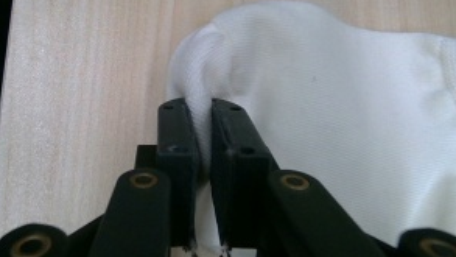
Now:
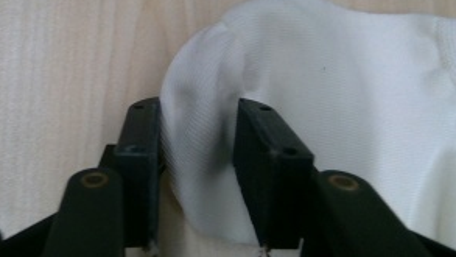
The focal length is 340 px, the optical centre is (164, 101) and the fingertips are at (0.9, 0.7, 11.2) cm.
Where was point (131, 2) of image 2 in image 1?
[185, 15]
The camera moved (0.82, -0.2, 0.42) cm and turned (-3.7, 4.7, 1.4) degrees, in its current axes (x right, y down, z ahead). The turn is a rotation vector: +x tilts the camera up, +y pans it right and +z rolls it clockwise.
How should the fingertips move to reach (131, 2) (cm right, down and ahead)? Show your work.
Match in image 1: (185, 15)
Lens distortion: small
Without the rotation = (185, 15) rotated by (3.7, -4.7, -1.4) degrees = (155, -9)
Shift in x = 155 − 131 = 24 px
Pixels from centre = 155 − 164 = -9 px
Depth = (focal length × move right − pixels from centre × move ahead) / shift = (340 × 0.82 − (-9) × 0.42) / 24 = (278.8 − (-3.78)) / 24 = 282.58 / 24 = 11.8 cm
Right of the camera = (x − centre x) × depth / focal length = (131 − 164) × 11.8 / 340 = -1.1 cm
Down from the camera = (y − centre y) × depth / focal length = (2 − 101) × 11.8 / 340 = -3.4 cm
Offset = (right, down, depth) − fingertips = (-1.1, -3.4, 11.8) − (0.9, 0.7, 11.2) = (-2.0, -4.1, 0.6) cm
Would the fingertips close on that exact spot? no
